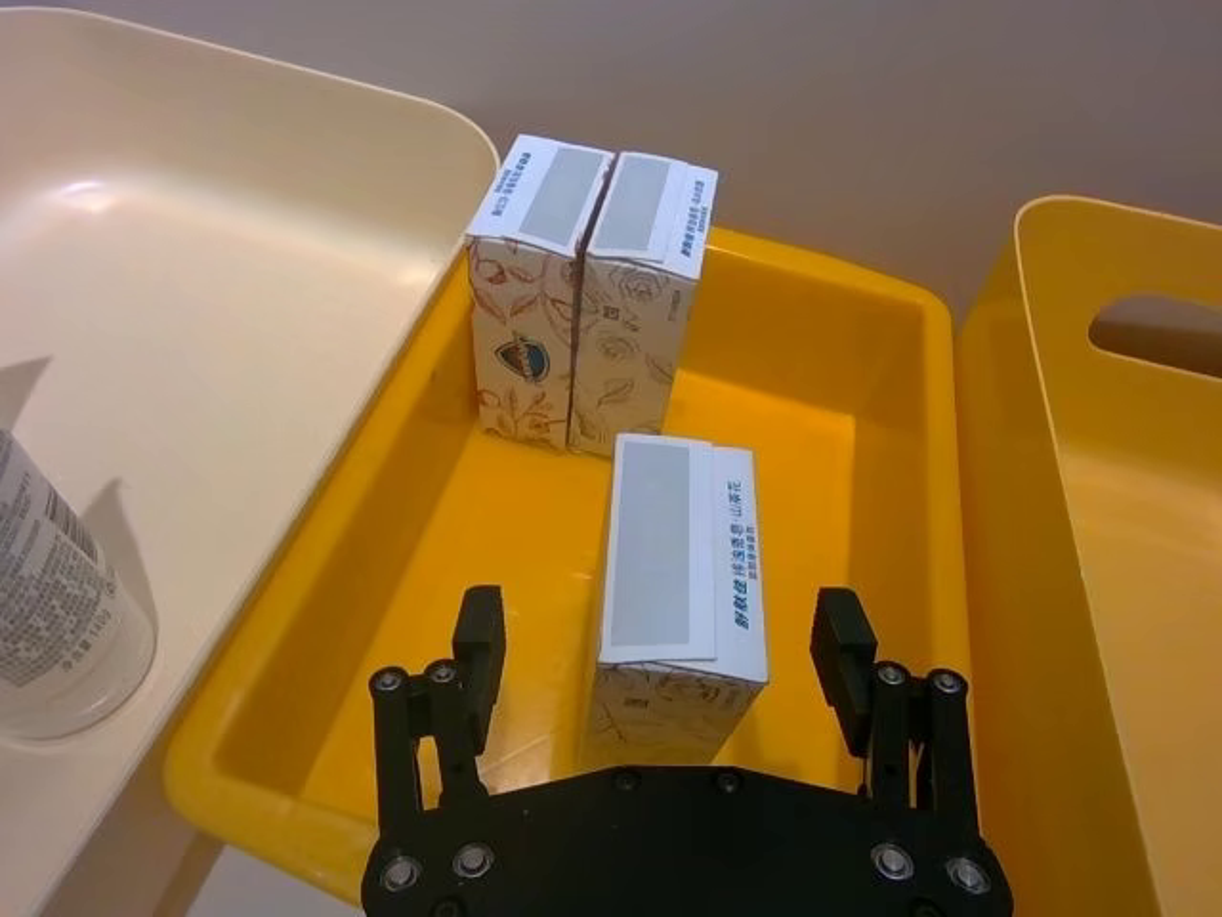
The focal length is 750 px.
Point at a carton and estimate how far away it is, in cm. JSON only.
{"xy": [527, 234], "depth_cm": 22.9}
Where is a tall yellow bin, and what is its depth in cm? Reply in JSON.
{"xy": [1093, 447], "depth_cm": 33.4}
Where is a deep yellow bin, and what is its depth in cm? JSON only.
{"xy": [816, 358], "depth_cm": 31.7}
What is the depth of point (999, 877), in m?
0.110
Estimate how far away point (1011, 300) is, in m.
0.230
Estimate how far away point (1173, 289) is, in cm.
27.6
